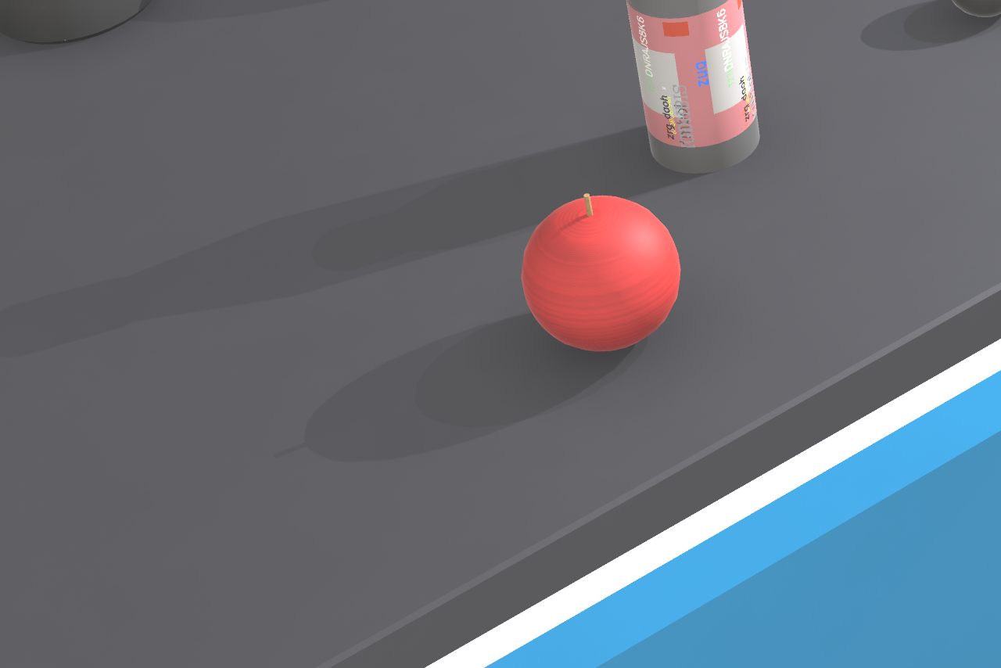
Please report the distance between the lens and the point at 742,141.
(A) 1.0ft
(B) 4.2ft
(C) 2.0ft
B
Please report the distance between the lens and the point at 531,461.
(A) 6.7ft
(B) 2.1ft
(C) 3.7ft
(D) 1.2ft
C
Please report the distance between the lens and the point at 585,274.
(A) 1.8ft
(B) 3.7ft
B
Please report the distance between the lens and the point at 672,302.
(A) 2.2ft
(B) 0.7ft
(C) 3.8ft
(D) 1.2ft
C
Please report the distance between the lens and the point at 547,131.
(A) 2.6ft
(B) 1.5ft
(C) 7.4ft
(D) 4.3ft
D
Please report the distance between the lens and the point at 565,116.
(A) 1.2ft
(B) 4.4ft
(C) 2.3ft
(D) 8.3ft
B
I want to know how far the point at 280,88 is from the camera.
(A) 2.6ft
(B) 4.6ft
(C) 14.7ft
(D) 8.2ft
B
